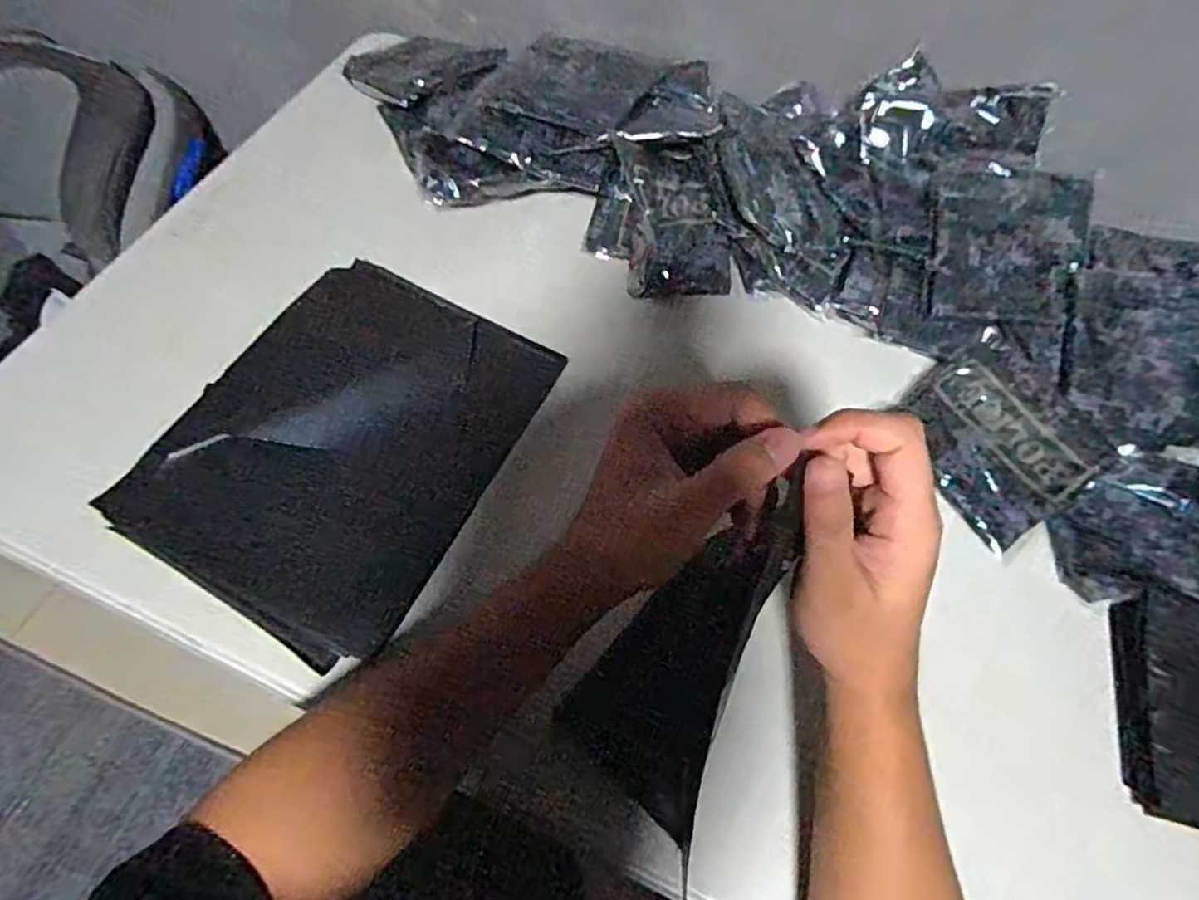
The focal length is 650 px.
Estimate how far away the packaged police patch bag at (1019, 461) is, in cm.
49.5
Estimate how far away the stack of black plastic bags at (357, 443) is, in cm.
46.5
